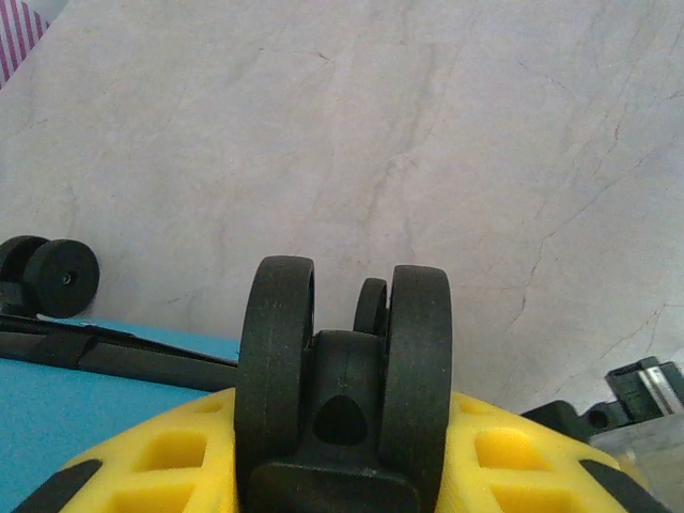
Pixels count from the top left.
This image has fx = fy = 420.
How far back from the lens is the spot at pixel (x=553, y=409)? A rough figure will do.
Roughly 16 centimeters.
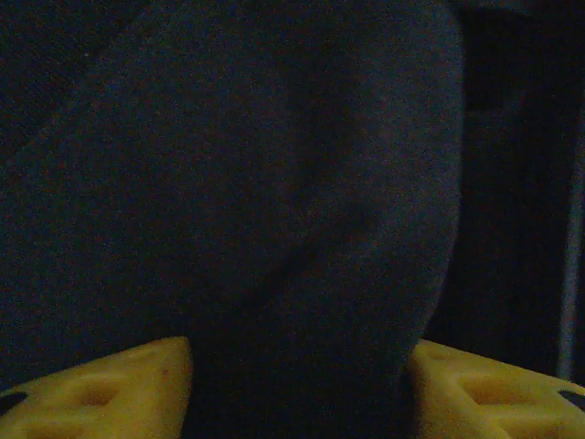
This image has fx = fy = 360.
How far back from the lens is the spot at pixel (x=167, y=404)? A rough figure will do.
Roughly 8 centimeters.
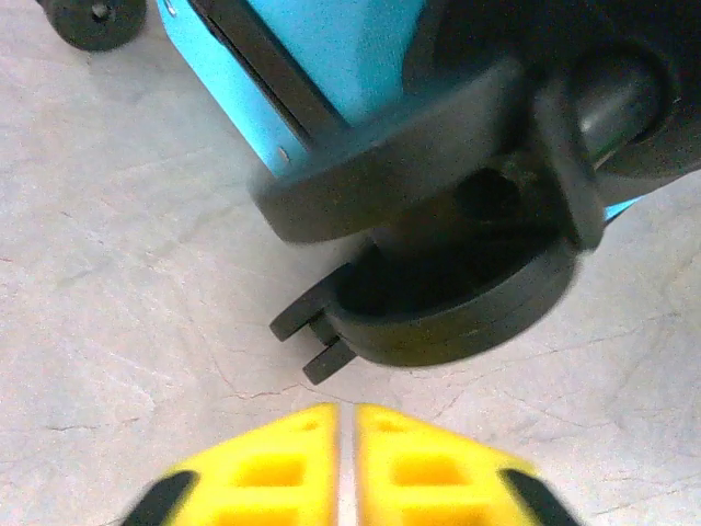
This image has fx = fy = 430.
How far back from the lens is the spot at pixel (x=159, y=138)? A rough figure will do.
Roughly 28 centimeters.
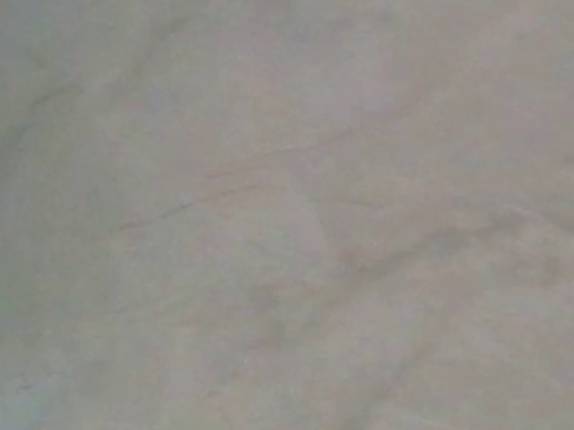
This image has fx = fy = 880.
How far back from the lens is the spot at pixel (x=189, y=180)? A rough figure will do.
Roughly 29 centimeters.
